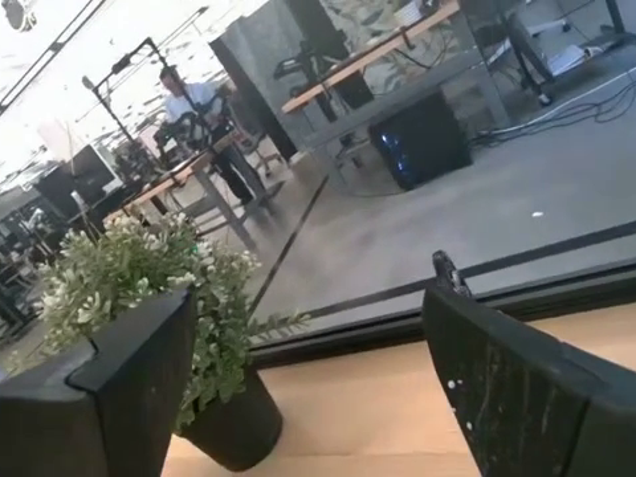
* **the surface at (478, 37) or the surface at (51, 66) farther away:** surface at (51, 66)
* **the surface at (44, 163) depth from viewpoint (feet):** 9.5
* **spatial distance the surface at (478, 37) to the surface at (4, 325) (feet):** 12.1
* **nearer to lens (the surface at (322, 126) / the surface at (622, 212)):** surface at (622, 212)
